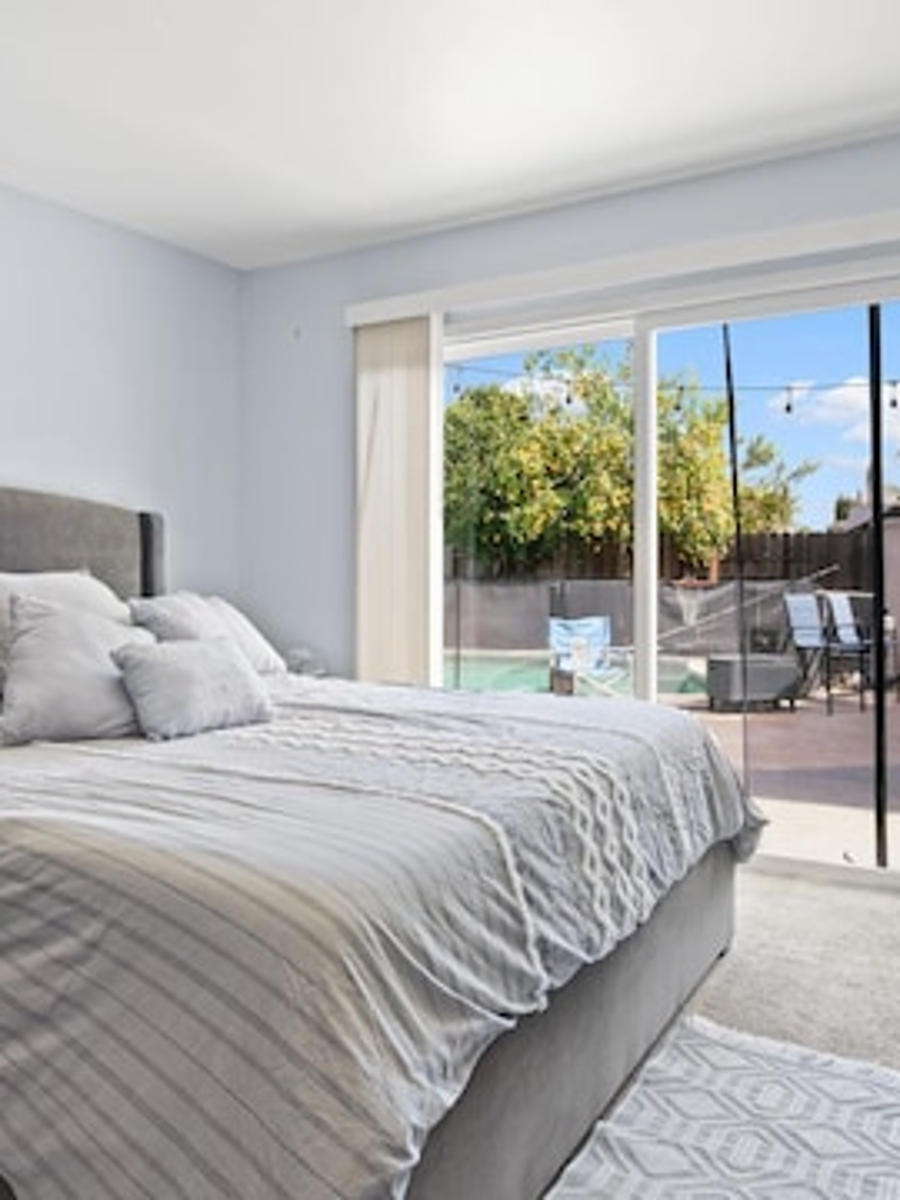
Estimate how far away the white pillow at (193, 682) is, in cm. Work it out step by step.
Endpoints: (125, 688), (268, 688)
True size ≈ 34.8 cm
Size in the image = 268 - 125 = 143 px
Focal length ≈ 1030 px
Distance = focal length × true size / size in the image = 1030 × 34.8 / 143 = 250.7 cm
